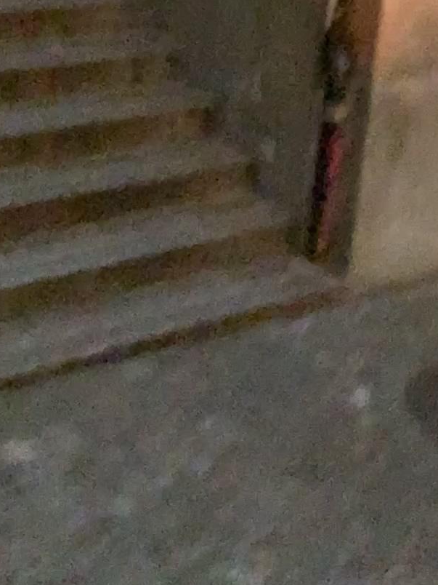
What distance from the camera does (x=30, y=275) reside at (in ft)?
14.3

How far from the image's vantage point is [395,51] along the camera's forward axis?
458 cm

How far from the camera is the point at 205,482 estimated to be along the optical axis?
3683 millimetres

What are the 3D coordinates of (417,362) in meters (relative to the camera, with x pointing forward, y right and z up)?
(4.41, 0.74, -0.25)

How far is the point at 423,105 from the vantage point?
15.7 feet

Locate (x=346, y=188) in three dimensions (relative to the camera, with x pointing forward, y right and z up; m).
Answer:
(4.82, 0.53, 0.43)

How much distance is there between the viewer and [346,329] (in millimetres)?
4627

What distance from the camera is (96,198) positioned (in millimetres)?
4828

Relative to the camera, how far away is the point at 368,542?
11.5ft

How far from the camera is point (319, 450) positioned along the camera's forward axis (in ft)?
12.8

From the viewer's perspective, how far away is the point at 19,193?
14.9 ft

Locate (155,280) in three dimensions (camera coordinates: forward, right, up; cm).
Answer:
(461, -24, 5)
